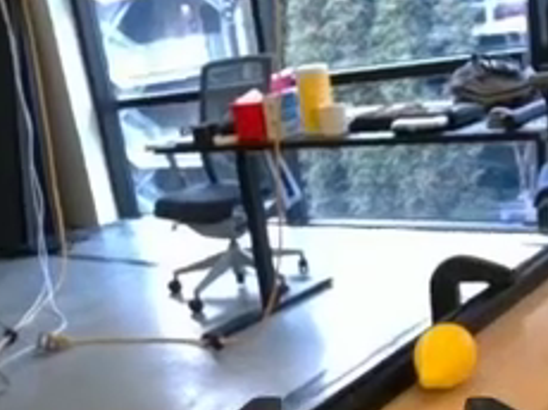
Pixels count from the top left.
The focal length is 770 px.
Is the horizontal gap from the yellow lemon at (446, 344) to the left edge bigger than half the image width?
Yes
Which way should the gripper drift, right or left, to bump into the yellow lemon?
Right
